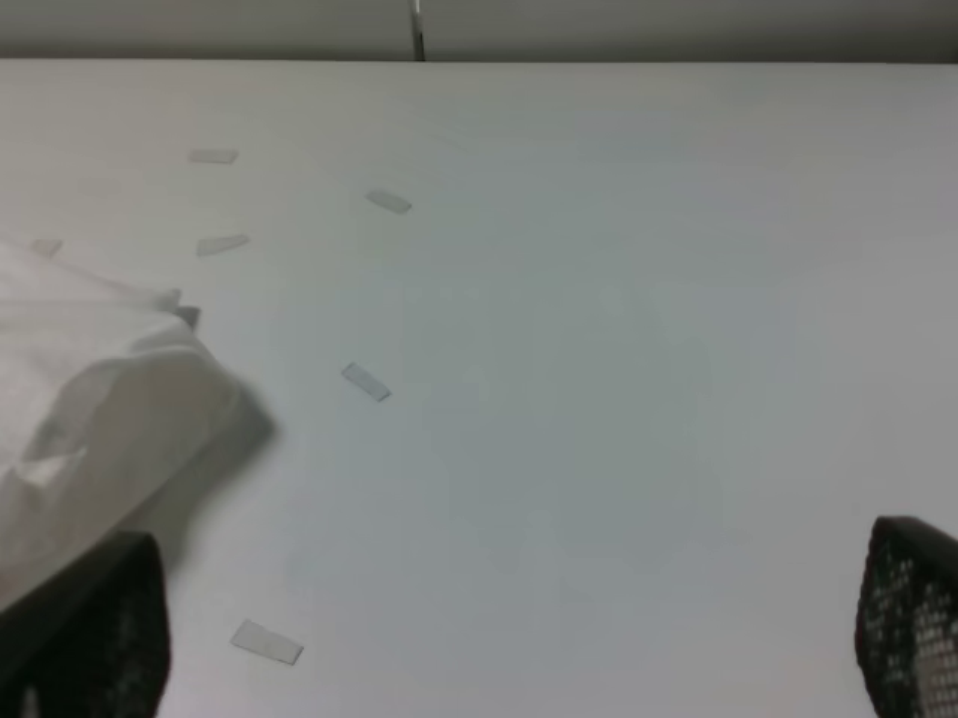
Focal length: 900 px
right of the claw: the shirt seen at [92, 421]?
nope
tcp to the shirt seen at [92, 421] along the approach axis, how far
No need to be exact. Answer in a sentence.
To be level with the shirt seen at [92, 421], the gripper must still advance 0.22 m.
